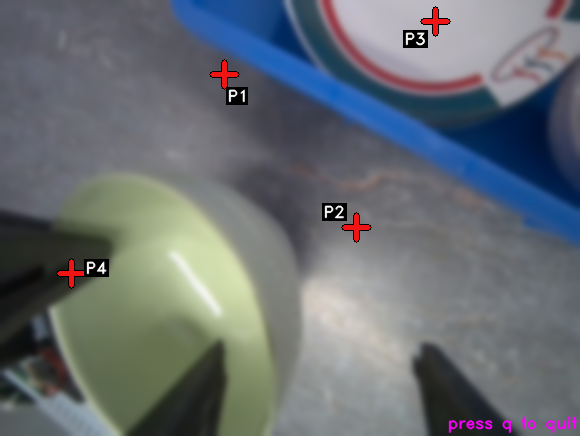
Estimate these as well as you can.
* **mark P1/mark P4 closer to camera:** mark P4
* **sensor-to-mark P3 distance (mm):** 163
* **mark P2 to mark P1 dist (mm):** 176
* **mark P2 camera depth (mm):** 235
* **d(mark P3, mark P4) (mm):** 237
